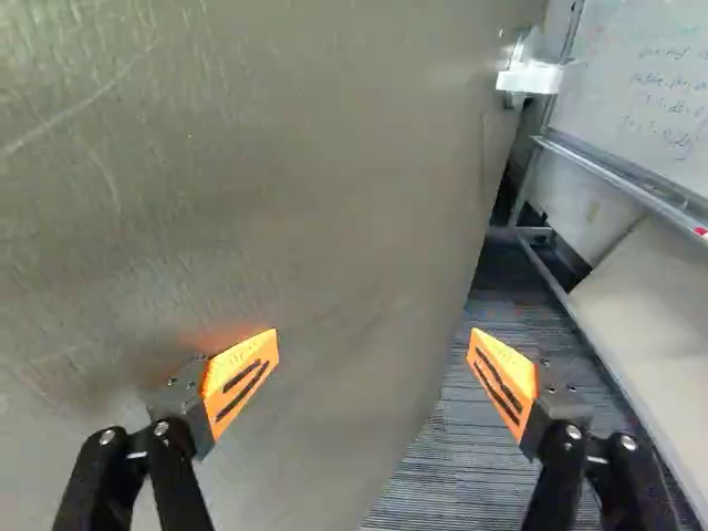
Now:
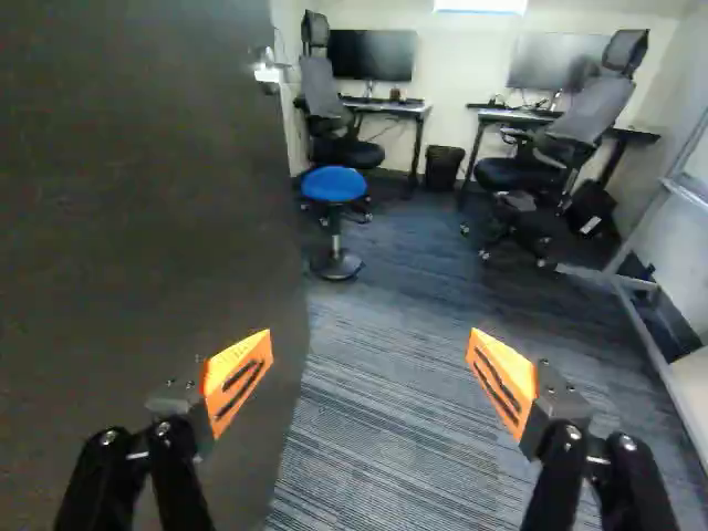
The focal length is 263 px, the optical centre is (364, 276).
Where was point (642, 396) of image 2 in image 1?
[551, 325]
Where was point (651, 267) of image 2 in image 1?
[544, 214]
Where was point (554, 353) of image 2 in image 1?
[478, 306]
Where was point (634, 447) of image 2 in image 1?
on the gripper
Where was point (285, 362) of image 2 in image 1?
hidden
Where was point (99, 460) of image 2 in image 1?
on the gripper
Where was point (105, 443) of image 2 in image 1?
on the gripper
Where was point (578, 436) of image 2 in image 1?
on the gripper
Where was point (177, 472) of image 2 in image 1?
on the gripper
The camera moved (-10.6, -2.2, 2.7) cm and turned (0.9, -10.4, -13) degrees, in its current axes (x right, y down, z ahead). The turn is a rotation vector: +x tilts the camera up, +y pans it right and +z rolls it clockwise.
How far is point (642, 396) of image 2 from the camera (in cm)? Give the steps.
Match in image 1: (551, 325)
Lens distortion: too large to triangulate
Depth ≈ 102.4 cm
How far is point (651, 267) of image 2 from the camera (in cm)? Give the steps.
Match in image 1: (544, 214)
Lens distortion: too large to triangulate
Depth ≈ 155.8 cm
